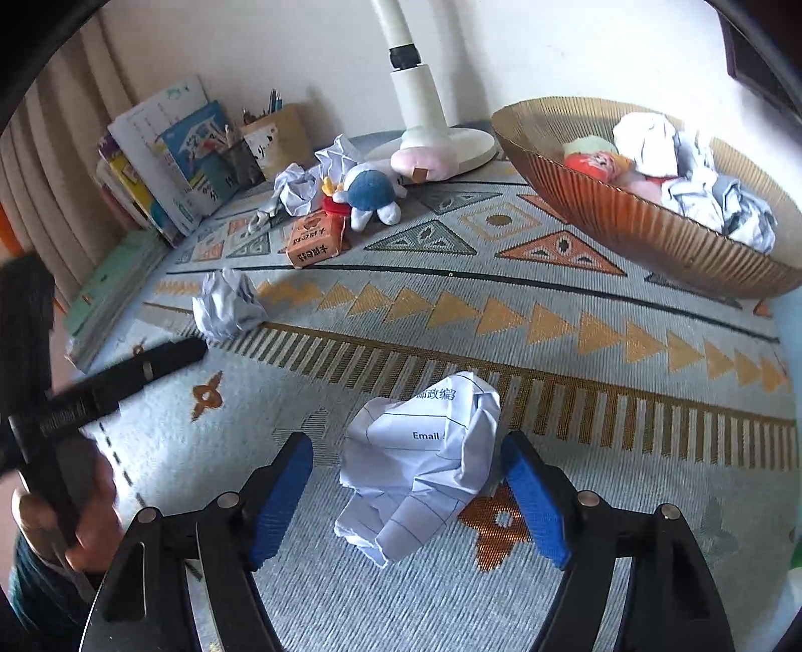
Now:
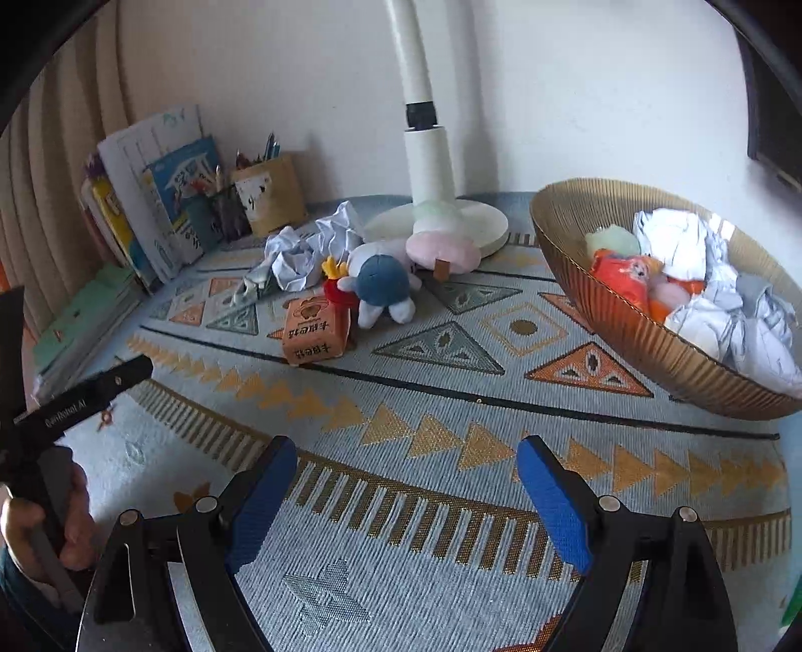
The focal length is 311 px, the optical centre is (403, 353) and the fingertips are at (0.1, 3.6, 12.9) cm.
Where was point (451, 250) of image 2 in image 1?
[428, 158]
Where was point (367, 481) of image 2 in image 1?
[349, 343]
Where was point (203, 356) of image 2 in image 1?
[222, 279]
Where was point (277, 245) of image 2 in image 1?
[284, 179]
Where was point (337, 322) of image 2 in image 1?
[333, 228]
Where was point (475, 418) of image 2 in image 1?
[446, 288]
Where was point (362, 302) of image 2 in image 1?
[354, 209]
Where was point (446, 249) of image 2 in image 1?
[423, 159]
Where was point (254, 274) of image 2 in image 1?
[265, 206]
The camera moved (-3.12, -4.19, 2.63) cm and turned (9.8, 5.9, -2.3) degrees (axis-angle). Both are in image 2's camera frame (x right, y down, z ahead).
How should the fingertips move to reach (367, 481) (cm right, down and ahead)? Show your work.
Same point in image 1: (349, 343)
Lens distortion: too large to triangulate
Estimated depth ≈ 14.7 cm
Right of the camera ≈ -1.8 cm
Down from the camera ≈ 6.4 cm
Offset = (right, down, depth) - fingertips = (-1.8, 6.4, 14.7) - (0.1, 3.6, 12.9) = (-1.9, 2.8, 1.8) cm
Between the fingers? no
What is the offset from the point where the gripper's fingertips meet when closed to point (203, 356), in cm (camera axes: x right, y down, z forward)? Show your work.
Same point in image 1: (222, 279)
Lens distortion: too large to triangulate
Estimated depth ≈ 24.3 cm
Right of the camera ≈ -18.5 cm
Down from the camera ≈ 0.2 cm
Offset = (right, down, depth) - fingertips = (-18.5, 0.2, 24.3) - (0.1, 3.6, 12.9) = (-18.6, -3.4, 11.4) cm
Between the fingers? no
